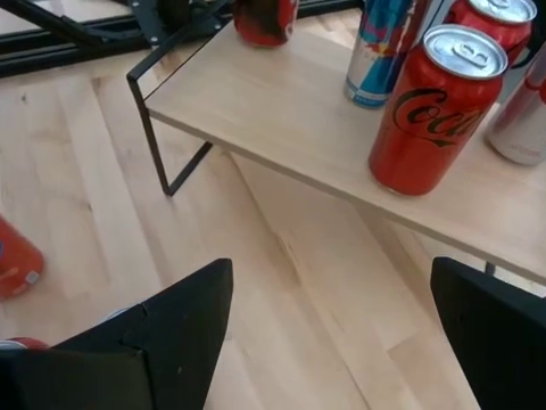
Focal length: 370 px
- How far off is the point at (432, 163) from whoever took this picture?
- It's roughly 27.5 centimeters from the lens.
- Which object lies further away from the lens, the point at (223, 52) or the point at (543, 104)?
- It would be the point at (223, 52).
- What's the camera depth reading for the point at (52, 193)?
- 46.9 centimeters, roughly.
- the depth at the point at (224, 177)?
- Approximately 49.4 centimeters.
- Could you estimate how far the point at (117, 219) is from the camera?
- Approximately 45.3 centimeters.
- Quick one: depth of the point at (245, 237)?
- 44.7 centimeters or so.
